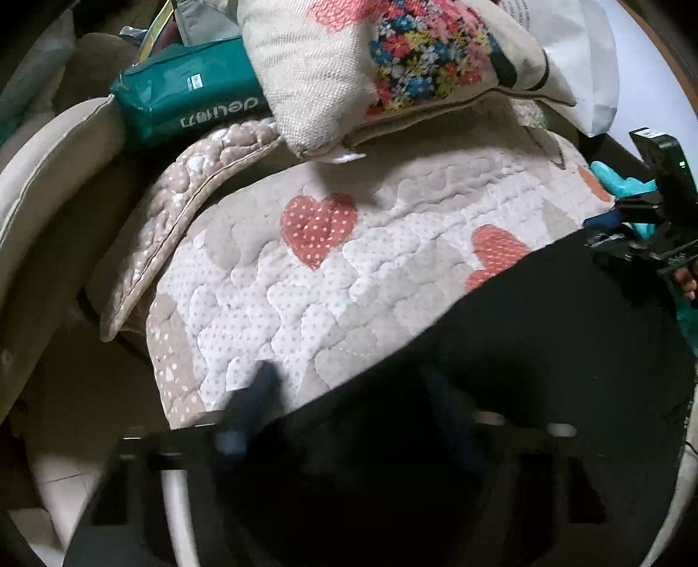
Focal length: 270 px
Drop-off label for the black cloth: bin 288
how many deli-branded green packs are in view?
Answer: Just one
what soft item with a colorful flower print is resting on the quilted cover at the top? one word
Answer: Pillow
What is the depth value of the quilt at <279, 305>? Say it as you would aloud.
Answer: Thirteen centimetres
What is the depth value of pixel <351, 289>? Say it as you would aloud.
Answer: Thirteen centimetres
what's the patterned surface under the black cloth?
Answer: It's a pale quilted cover with hearts and polka dots.
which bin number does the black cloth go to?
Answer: The black cloth goes to bin 288.
